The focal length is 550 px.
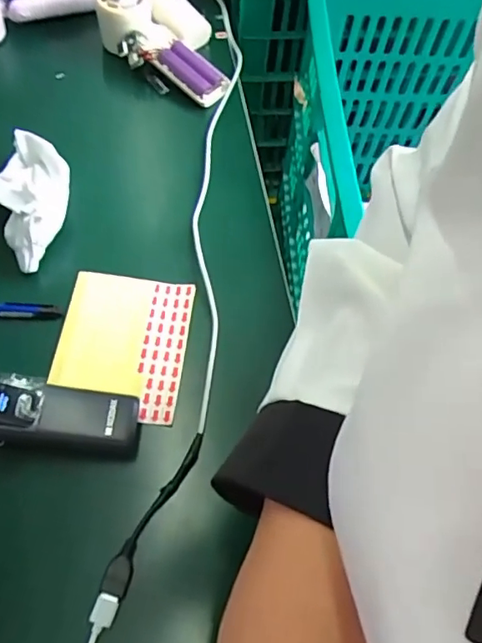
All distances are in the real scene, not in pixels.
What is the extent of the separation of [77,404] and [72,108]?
0.353 m

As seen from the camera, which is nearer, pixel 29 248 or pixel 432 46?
pixel 29 248

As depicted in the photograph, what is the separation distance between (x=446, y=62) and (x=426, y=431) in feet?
2.199

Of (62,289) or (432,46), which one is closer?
(62,289)

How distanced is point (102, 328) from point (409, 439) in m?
0.356

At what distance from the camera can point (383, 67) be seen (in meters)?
0.694

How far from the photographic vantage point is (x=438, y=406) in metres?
0.151

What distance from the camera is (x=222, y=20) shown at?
0.625 m

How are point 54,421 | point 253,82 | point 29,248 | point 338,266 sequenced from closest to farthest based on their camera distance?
point 338,266 < point 54,421 < point 29,248 < point 253,82

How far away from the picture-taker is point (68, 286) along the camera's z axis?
477mm

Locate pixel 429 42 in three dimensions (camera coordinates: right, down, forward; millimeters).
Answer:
(229, -338, 657)

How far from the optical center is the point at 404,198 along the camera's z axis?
0.272m

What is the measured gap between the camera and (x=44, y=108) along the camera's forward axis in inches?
22.88

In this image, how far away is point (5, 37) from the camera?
0.585 metres

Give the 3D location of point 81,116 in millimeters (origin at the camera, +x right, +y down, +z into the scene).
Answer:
(-175, -225, 586)

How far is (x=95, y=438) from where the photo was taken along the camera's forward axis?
1.255ft

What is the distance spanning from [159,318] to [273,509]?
0.802ft

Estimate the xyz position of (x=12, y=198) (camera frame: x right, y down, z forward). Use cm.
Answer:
(-19.2, -10.3, 45.0)

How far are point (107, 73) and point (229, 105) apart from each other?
13.7 centimetres

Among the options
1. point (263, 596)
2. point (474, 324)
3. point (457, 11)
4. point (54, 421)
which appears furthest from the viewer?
point (457, 11)

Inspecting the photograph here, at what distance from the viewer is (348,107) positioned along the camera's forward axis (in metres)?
0.744

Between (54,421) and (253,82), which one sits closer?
(54,421)

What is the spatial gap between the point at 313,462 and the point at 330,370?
45mm
